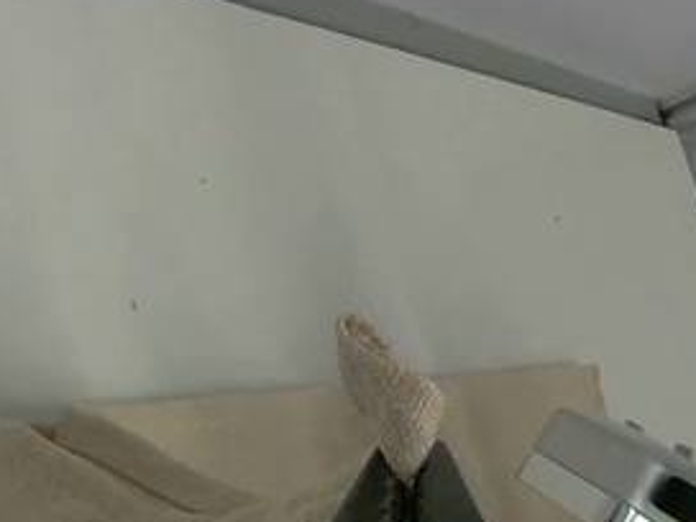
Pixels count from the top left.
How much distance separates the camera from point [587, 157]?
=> It's about 0.607 metres away.
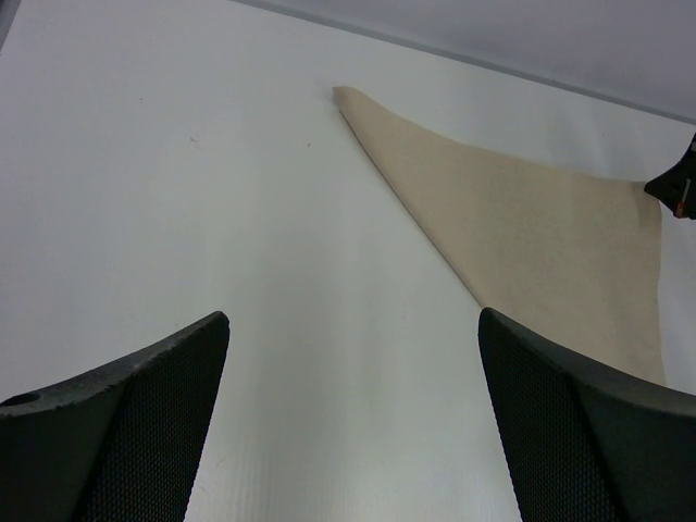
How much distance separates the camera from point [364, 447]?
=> It's about 0.404 metres away.
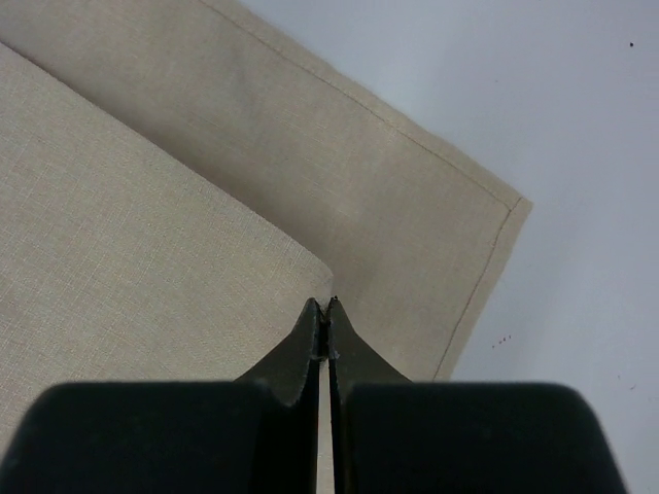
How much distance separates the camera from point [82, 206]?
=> It's about 0.193 metres away.
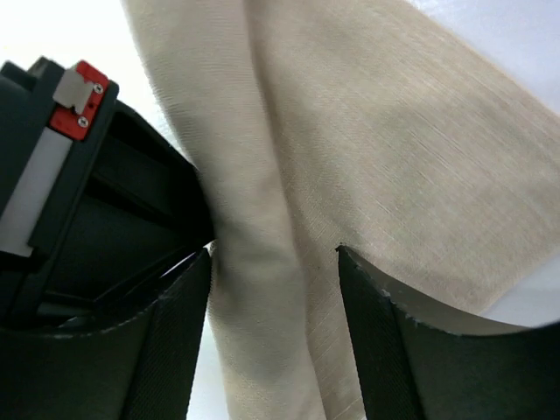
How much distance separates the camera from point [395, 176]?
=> It's about 0.130 metres away.
